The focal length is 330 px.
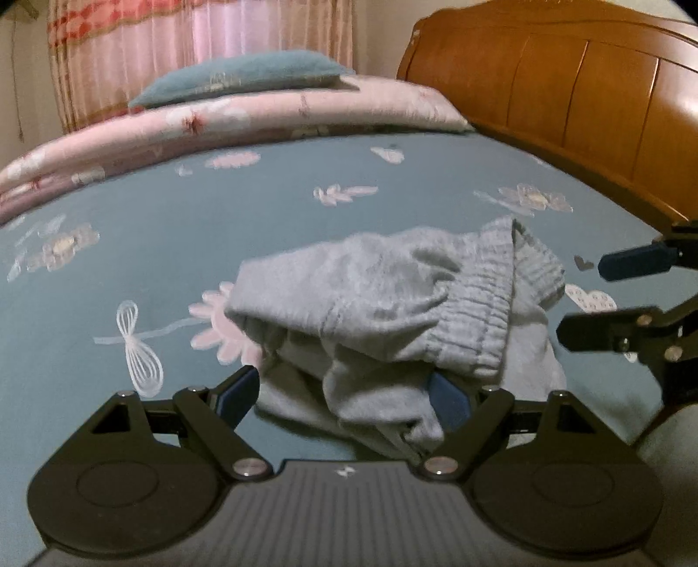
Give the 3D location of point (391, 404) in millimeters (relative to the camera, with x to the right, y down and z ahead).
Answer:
(22, 53, 148)

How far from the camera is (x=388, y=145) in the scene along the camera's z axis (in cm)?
81.4

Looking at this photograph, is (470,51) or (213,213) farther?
(470,51)

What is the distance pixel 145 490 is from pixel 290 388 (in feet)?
0.56

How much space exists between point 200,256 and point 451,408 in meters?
0.37

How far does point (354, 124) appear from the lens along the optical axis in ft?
3.08

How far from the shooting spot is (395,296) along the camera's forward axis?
16.8 centimetres

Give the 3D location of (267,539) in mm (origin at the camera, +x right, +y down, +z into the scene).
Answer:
(-12, 39, 39)

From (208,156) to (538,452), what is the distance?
94.3cm

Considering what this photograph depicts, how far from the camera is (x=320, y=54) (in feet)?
2.83

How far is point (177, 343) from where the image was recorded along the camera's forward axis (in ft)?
0.89

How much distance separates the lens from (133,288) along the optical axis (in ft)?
1.10

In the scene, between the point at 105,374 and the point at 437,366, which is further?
the point at 105,374

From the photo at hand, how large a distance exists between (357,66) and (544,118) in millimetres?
1913

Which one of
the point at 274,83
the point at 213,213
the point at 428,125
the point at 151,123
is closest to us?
the point at 213,213

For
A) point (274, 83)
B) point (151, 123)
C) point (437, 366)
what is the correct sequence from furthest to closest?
point (274, 83) → point (151, 123) → point (437, 366)

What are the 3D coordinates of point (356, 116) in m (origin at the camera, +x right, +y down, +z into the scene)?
(0.032, -0.544, 0.892)

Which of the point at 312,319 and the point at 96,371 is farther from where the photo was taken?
the point at 96,371

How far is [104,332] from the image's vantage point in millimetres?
275

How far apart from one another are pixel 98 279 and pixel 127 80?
7.455ft

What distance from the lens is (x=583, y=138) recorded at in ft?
2.14

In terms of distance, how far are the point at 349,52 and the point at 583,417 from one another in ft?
8.50

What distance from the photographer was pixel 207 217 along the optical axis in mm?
478
